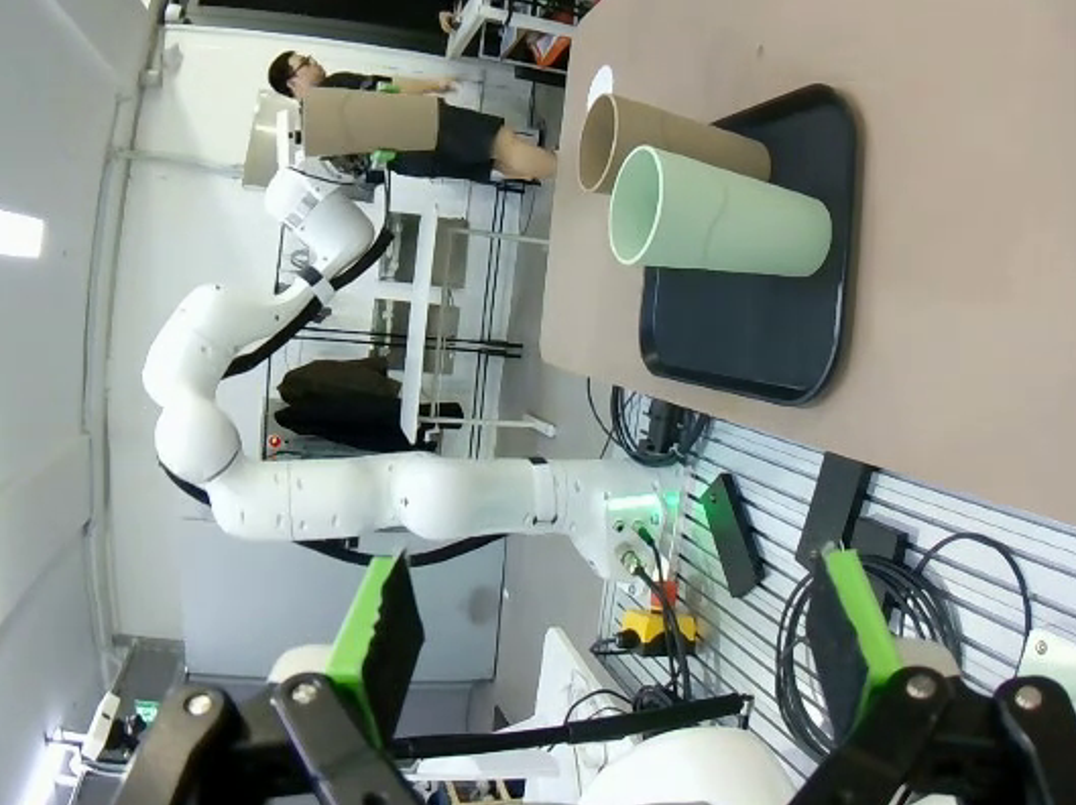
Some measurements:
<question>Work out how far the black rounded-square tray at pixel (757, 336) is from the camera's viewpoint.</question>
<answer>63.1 cm</answer>
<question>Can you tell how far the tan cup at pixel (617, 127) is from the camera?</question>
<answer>55.7 cm</answer>
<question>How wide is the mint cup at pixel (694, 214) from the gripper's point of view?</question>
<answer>7.3 cm</answer>
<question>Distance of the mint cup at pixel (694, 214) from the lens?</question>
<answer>48.5 cm</answer>
